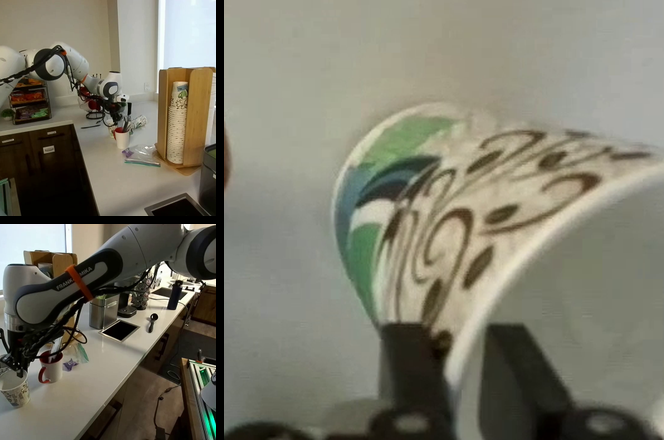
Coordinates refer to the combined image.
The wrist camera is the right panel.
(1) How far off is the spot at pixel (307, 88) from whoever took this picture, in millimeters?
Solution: 245mm
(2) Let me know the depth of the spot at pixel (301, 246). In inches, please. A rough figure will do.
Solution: 10in
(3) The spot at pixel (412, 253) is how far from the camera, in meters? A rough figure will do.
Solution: 0.19m
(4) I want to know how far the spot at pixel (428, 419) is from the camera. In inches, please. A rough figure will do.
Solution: 5in
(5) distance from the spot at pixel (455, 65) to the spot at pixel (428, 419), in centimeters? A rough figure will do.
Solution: 15cm
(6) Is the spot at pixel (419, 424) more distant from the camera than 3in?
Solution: yes
